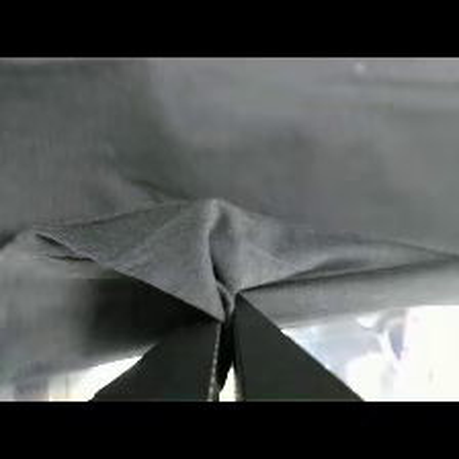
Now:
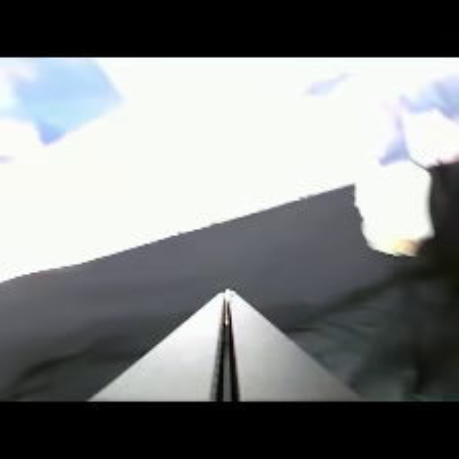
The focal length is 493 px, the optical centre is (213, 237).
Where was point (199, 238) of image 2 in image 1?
out of view
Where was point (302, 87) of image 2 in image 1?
out of view
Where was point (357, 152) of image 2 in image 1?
out of view
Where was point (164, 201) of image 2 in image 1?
out of view
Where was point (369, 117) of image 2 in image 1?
out of view
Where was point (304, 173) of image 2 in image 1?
out of view
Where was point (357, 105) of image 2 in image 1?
out of view
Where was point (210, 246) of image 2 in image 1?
out of view
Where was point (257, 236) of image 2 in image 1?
out of view
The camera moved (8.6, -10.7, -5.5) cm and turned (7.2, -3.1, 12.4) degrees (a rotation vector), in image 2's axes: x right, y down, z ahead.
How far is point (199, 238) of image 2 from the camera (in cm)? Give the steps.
In image 1: out of view, so can't triangulate
Estimated depth ≈ 29.8 cm
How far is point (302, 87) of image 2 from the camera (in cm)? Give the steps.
In image 1: out of view, so can't triangulate
Estimated depth ≈ 30.1 cm
